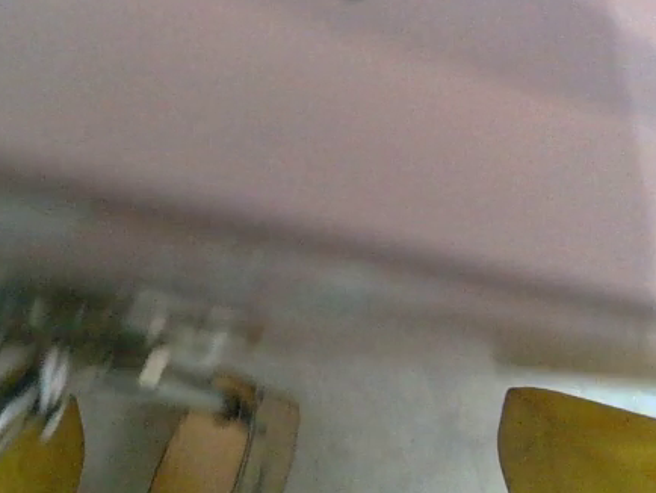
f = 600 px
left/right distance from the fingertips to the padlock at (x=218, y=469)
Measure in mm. 11 mm to the left
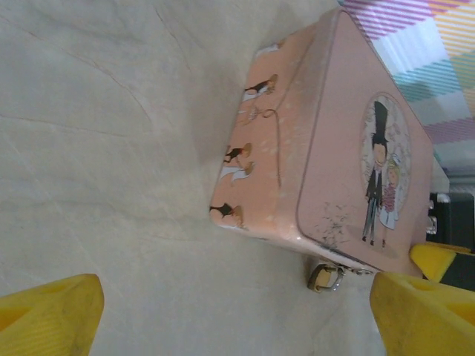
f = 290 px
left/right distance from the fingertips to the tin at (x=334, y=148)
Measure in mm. 70 mm to the right
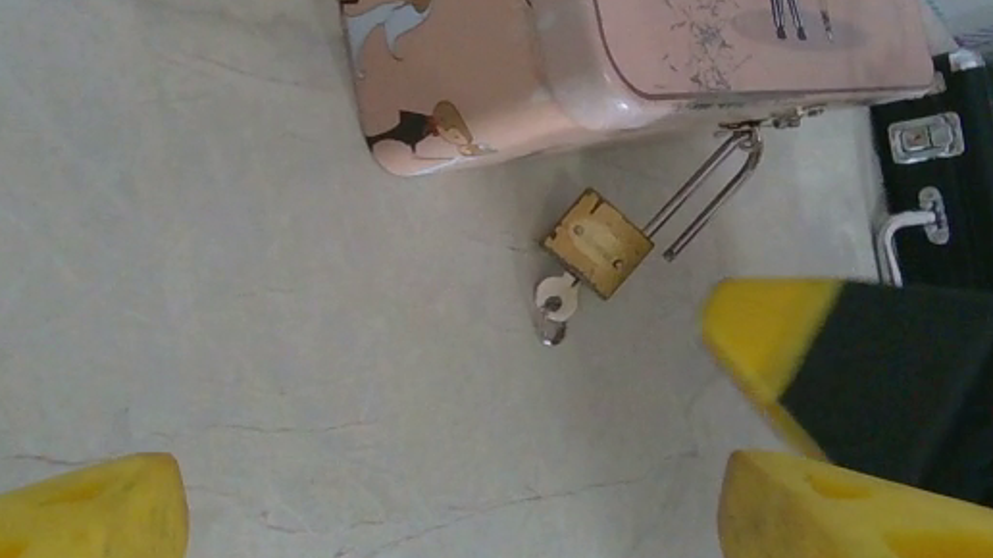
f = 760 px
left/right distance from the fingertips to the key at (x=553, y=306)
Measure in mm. 37 mm to the right
